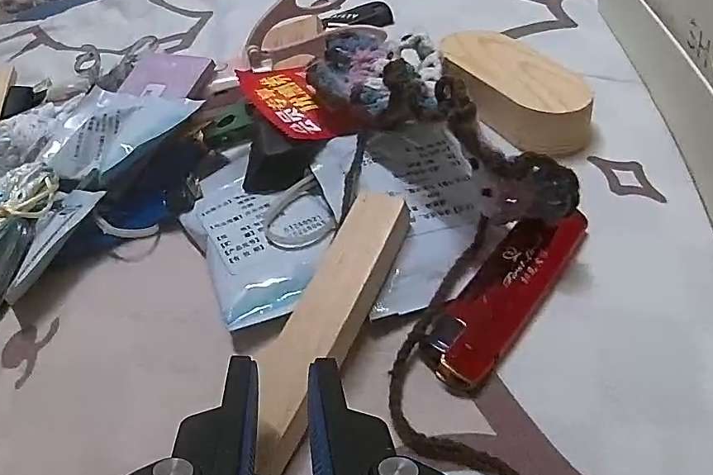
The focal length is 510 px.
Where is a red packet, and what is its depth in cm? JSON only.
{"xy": [281, 93], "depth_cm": 23.1}
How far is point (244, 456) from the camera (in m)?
0.086
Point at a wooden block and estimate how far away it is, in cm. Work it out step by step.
Position in the image: (331, 310)
Edges: (290, 315), (350, 348)
Apparent span = √((350 - 290)² + (348 - 315)²) = 68 px
Physical span ≈ 2.1 cm
Depth = focal length × physical span / apparent span = 510 × 2.1 / 68 = 15.8 cm
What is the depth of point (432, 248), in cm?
16.6
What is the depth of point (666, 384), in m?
0.117
